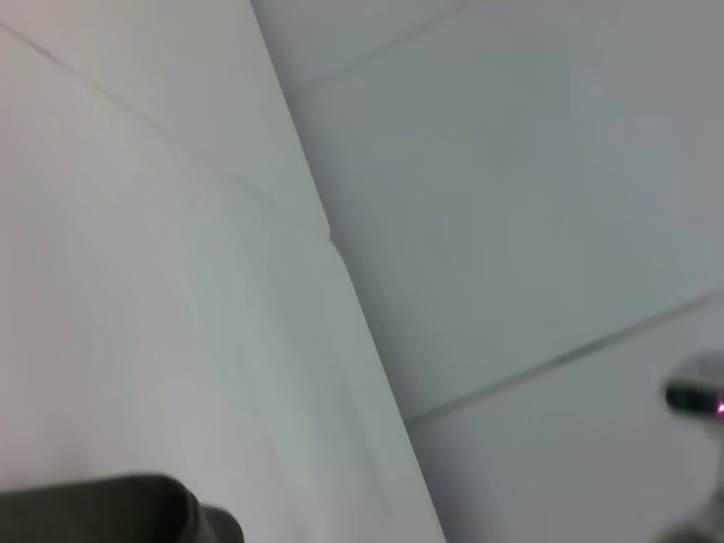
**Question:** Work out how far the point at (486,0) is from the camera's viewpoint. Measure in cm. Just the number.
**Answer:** 100.9

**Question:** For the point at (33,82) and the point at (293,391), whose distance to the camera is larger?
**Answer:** point at (293,391)

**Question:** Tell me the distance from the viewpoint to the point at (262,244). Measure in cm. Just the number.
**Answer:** 76.7

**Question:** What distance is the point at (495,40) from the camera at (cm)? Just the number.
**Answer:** 99.9

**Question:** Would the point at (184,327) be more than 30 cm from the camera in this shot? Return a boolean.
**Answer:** True

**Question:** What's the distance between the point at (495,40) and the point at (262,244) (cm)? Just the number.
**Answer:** 38.9

